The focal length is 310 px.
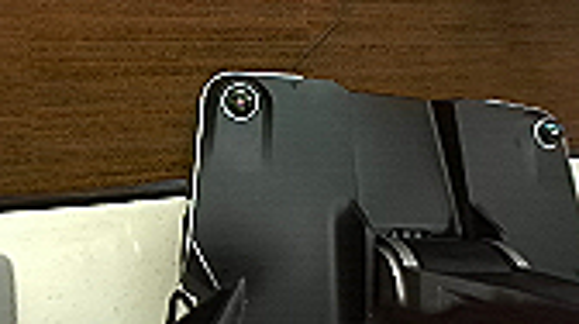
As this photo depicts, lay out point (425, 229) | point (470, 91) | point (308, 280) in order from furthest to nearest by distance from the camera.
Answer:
point (470, 91) > point (425, 229) > point (308, 280)

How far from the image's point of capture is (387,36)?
0.856m

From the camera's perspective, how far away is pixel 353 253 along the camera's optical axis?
0.424 metres

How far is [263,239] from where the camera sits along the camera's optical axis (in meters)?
0.417

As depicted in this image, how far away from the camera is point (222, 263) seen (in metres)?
0.402

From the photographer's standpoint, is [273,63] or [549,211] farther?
[273,63]

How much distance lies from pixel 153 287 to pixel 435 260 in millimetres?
551

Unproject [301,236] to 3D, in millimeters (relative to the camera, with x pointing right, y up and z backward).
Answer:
(16, -100, -424)

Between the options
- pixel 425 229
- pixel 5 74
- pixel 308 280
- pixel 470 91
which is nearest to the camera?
pixel 308 280

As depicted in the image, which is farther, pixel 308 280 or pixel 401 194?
pixel 401 194

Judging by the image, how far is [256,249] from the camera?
0.412 m

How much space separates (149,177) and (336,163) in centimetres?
43.4

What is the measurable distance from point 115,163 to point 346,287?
544 millimetres

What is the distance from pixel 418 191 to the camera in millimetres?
520

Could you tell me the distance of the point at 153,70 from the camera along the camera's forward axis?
708mm

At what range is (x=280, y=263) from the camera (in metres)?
0.411

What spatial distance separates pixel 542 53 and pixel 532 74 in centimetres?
8.7

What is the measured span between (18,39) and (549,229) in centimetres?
108.2

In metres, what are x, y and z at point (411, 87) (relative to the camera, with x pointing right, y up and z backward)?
(0.330, 0.201, -0.843)

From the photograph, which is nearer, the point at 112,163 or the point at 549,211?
the point at 549,211

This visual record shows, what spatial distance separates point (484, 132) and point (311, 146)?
313mm

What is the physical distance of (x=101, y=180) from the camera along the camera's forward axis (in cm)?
66.3

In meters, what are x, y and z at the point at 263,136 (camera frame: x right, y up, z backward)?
(-0.037, 0.038, -0.452)
